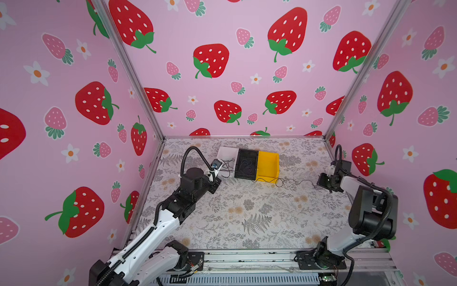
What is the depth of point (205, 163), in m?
0.611
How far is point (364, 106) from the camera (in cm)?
91.7
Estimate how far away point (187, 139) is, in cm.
122.6
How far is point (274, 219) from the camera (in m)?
0.875
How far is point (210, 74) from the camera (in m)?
0.932
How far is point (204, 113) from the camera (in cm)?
112.3
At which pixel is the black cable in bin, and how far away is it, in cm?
(244, 167), 106.3 cm
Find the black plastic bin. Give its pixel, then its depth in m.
(247, 160), 1.067 m
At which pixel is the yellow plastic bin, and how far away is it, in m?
(268, 171), 1.044 m
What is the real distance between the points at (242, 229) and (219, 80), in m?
0.789
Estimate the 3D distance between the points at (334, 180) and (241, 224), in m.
0.472
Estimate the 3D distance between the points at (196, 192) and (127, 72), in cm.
73.7
